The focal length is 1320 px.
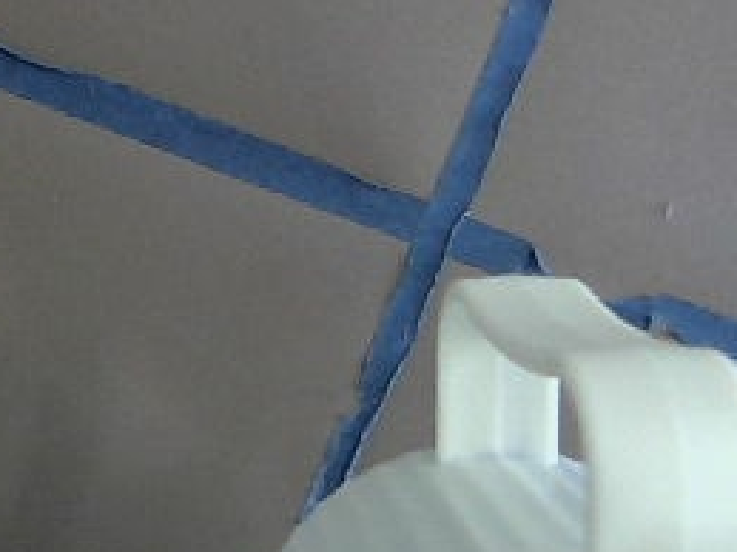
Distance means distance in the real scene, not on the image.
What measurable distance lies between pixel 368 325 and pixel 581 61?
0.076 metres

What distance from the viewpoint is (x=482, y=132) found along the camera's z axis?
29.9cm

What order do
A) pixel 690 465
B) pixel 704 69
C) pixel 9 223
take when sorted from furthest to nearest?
pixel 704 69
pixel 9 223
pixel 690 465

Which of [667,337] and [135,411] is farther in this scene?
[667,337]

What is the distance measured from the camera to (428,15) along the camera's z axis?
0.289 metres

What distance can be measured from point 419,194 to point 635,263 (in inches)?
2.21

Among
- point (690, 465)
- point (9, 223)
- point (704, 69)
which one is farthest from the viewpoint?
point (704, 69)

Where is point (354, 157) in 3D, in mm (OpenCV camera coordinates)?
(-3, -26, 291)

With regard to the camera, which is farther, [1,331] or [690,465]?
[1,331]

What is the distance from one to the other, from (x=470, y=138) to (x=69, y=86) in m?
0.090

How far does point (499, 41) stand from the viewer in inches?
11.65

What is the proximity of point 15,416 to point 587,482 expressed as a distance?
0.572 ft

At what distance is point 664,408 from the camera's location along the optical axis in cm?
13.7

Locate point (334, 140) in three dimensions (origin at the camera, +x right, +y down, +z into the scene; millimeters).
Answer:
(-7, -29, 289)

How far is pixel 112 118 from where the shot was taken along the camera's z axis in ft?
0.894

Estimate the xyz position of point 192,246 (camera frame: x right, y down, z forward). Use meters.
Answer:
(-0.038, -0.006, 0.284)

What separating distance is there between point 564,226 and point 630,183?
18mm

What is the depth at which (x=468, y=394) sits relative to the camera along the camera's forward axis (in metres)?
0.189

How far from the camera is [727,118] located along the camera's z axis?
1.041ft

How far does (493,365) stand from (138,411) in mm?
124

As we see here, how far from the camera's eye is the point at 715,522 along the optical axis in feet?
0.441

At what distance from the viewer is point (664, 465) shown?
13.4 cm
